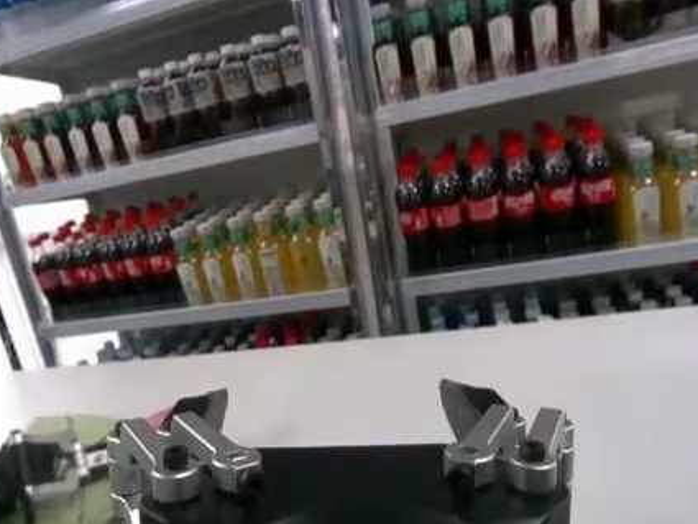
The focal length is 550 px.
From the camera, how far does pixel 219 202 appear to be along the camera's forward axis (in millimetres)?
1584

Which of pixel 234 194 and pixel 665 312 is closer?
pixel 665 312

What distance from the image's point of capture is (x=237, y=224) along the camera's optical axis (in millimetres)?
1246

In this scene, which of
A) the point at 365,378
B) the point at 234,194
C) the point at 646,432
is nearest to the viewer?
the point at 646,432

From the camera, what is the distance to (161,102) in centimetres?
124.5

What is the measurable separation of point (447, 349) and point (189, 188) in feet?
3.75

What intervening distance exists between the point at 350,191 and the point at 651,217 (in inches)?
22.46

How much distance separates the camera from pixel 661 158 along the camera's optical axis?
1072mm

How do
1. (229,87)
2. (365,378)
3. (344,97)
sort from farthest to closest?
1. (229,87)
2. (344,97)
3. (365,378)

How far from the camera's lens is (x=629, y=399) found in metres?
0.48

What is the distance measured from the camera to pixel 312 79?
1.02 meters

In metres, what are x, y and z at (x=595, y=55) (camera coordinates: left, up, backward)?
(-0.456, 0.383, -1.042)

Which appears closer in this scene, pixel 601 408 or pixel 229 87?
pixel 601 408

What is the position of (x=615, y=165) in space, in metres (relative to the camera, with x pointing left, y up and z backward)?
(-0.529, 0.192, -1.114)

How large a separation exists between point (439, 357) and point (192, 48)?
47.06 inches

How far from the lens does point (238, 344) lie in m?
1.46

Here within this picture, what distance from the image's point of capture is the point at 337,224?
111.9 cm

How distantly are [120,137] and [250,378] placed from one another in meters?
0.88

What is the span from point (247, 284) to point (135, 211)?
44.4cm

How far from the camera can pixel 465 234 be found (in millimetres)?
1148

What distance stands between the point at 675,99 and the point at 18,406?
4.768ft

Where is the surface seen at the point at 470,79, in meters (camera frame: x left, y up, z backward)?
(-0.238, 0.358, -1.097)

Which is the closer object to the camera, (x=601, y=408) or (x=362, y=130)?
(x=601, y=408)
